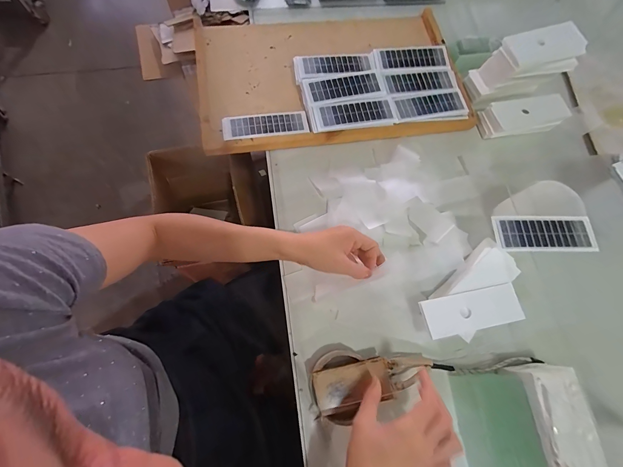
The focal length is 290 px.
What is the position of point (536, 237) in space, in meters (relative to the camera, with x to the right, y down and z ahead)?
(0.314, 0.006, 0.416)

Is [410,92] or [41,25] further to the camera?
[41,25]

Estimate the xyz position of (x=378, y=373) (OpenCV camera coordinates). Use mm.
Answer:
(88, 187, 389)

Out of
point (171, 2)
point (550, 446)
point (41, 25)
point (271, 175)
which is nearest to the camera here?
point (550, 446)

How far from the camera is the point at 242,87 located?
1.798ft

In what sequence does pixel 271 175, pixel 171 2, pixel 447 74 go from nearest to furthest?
pixel 271 175
pixel 447 74
pixel 171 2

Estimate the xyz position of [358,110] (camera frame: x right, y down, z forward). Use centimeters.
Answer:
(8.3, -21.7, 52.3)

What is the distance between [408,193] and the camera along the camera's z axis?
0.48 m

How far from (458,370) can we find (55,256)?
0.50 meters

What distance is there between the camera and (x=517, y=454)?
0.37m

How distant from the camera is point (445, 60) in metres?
0.58

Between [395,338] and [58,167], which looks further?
[58,167]

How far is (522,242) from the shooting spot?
0.41 meters

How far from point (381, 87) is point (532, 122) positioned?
0.954 ft

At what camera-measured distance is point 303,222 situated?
0.48m

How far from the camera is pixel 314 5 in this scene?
65.6cm

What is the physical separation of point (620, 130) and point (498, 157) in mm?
266

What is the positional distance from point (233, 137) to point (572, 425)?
61.9 centimetres

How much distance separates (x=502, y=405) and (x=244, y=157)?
712mm

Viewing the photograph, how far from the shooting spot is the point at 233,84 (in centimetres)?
54.0

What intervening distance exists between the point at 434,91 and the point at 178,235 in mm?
519

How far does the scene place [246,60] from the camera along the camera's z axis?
0.58m

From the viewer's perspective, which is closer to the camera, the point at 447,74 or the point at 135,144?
the point at 447,74
